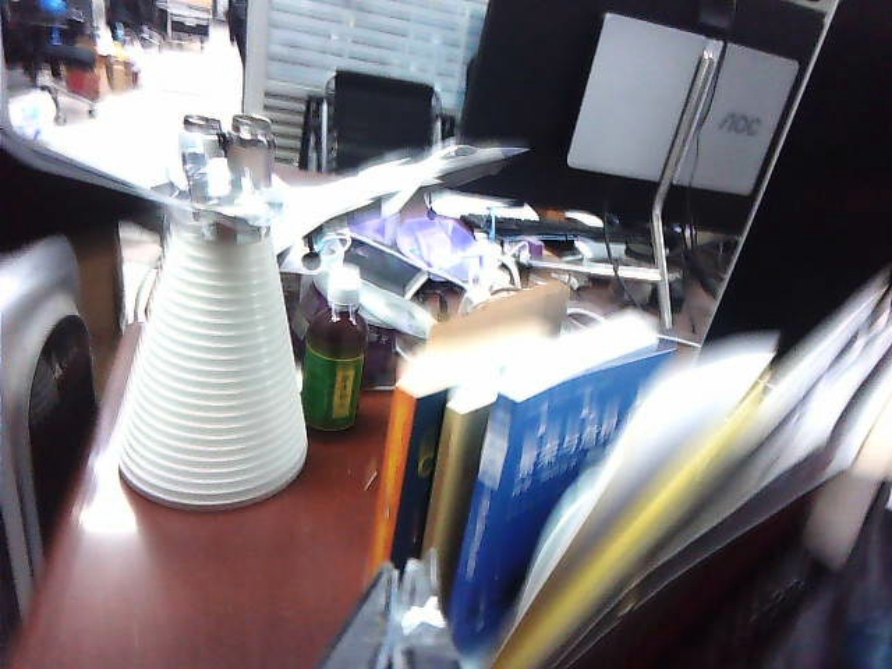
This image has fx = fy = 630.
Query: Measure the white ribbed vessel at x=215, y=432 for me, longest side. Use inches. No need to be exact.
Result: Estimated 9in.
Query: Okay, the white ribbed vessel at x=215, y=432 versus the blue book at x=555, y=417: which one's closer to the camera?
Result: It's the blue book.
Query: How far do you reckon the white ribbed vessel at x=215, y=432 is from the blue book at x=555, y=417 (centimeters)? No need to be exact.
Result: Looks like 30cm.
